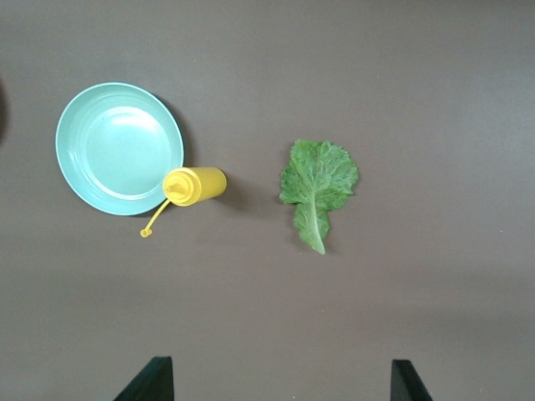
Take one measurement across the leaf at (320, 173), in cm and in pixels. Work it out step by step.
Physical size ~ 14.1 cm
Edge pixels: (295, 227), (334, 144)
Size in the image = sqrt((334 - 295)**2 + (227 - 144)**2) = 92 px
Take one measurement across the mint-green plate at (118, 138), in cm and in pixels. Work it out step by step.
Physical size ~ 19.8 cm
Edge pixels: (88, 203), (146, 91)
Size in the image = sqrt((146 - 88)**2 + (203 - 91)**2) = 126 px
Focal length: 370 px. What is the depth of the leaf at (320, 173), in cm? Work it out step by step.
Distance = focal length * physical size / size in the image = 370 * 14.1 / 92 = 56.7 cm
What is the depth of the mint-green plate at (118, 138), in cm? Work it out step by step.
Distance = focal length * physical size / size in the image = 370 * 19.8 / 126 = 58.1 cm
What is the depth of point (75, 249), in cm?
62.3
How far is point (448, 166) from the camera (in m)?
0.575
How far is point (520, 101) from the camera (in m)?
0.554
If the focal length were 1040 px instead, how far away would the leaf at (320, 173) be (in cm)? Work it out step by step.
Distance = focal length * physical size / size in the image = 1040 * 14.1 / 92 = 159.4 cm
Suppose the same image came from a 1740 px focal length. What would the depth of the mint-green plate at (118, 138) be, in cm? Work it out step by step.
Distance = focal length * physical size / size in the image = 1740 * 19.8 / 126 = 273.4 cm
